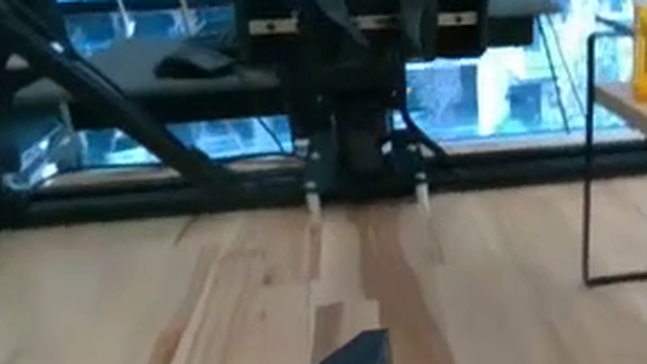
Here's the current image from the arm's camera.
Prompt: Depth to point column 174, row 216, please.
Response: about 75.0 centimeters

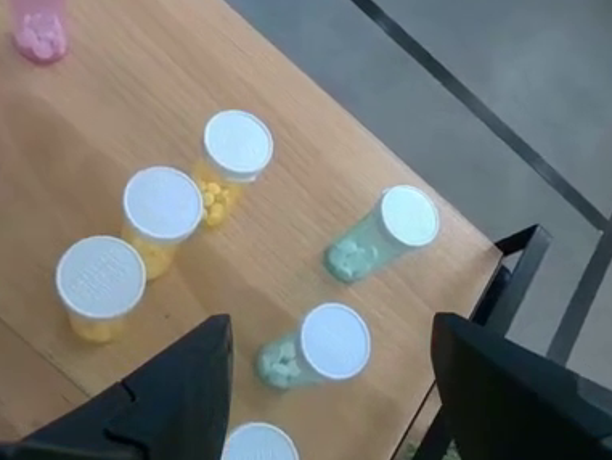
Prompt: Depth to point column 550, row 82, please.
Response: about 205.8 centimeters

